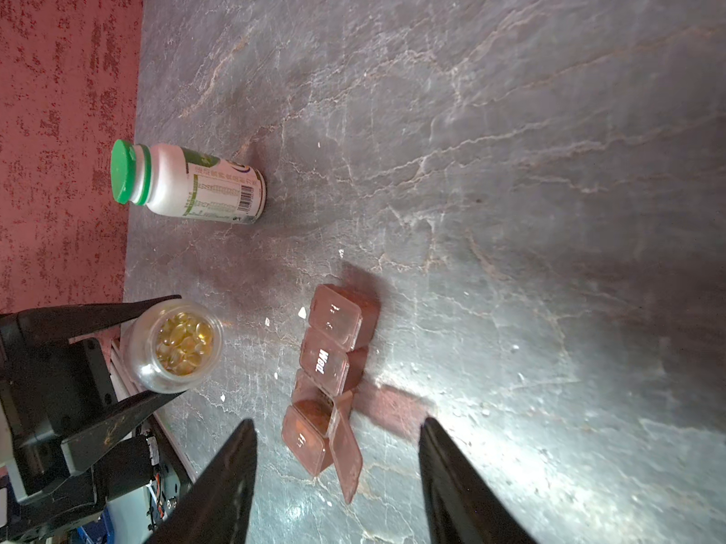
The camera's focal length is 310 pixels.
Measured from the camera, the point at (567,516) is 5.5 in away.
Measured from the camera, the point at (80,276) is 21.3 in away.
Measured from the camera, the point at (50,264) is 19.8 in away.
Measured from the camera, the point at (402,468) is 7.3 in away.
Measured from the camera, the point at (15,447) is 6.0 in away.
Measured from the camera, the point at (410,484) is 7.2 in away.
